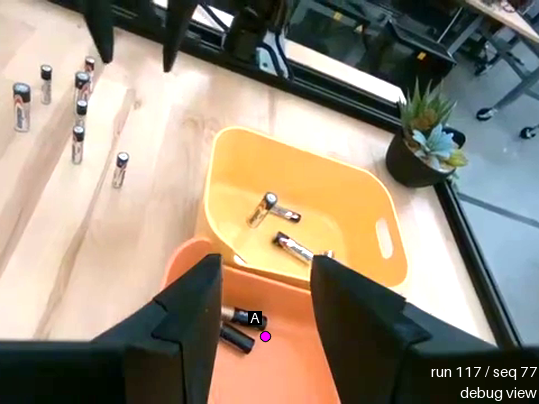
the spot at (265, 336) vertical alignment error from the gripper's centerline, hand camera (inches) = 6.5 down
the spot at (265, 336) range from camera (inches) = 12.6
